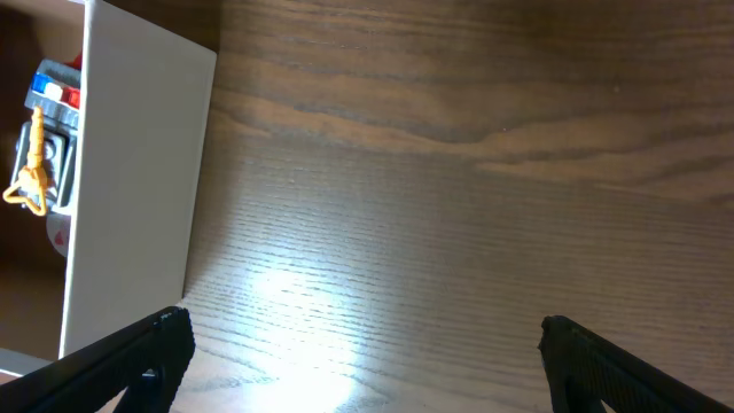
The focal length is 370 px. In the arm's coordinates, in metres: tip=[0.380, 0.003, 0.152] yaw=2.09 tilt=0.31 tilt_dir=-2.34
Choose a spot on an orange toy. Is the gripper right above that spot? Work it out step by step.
Orange toy: at (31, 181)
Spot straight below the gripper: (385, 223)
Gap right in the picture ≈ -0.187 m
Gap up in the picture ≈ 0.031 m
Picture right, in the arm's axes = (cos(yaw), sin(yaw)) = (cos(2.09), sin(2.09)) = (-0.496, 0.868)
Picture up, in the arm's axes = (-sin(yaw), cos(yaw)) = (-0.868, -0.496)
Move = gap right * picture right + gap up * picture up = -0.187 * (-0.496, 0.868) + 0.031 * (-0.868, -0.496) = (0.066, -0.178) m
Goal = tip + move = (0.380, 0.003) + (0.066, -0.178) = (0.446, -0.175) m
Length of the move = sqrt(0.066^2 + (-0.178)^2) = 0.190 m
Lined up (within 0.02 m)? 0.190 >= 0.02, so no
